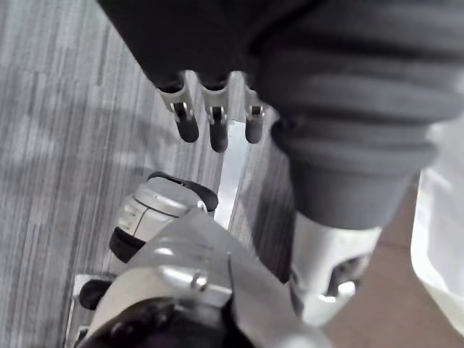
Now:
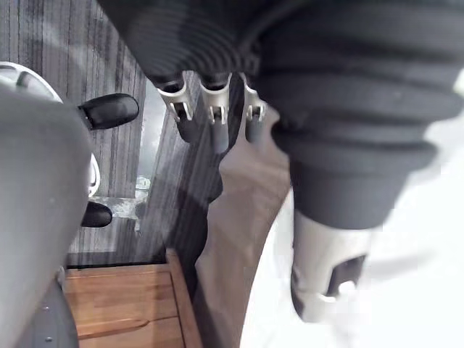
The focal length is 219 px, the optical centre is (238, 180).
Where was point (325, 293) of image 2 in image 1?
on the gripper
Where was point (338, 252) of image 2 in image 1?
on the gripper
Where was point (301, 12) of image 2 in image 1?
on the gripper
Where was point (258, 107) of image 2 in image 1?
on the gripper
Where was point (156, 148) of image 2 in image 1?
[228, 228]
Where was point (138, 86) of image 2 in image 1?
[217, 172]
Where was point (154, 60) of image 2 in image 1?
on the gripper
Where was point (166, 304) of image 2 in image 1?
out of view
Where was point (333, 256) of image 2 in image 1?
on the gripper
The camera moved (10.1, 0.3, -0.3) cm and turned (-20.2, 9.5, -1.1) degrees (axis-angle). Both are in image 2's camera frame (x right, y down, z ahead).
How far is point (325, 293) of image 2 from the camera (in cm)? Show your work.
Match in image 1: it moves with the camera, so can't triangulate
Depth by eye ~ 7.5 cm
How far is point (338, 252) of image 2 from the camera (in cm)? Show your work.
Match in image 1: it moves with the camera, so can't triangulate
Depth by eye ~ 6.5 cm
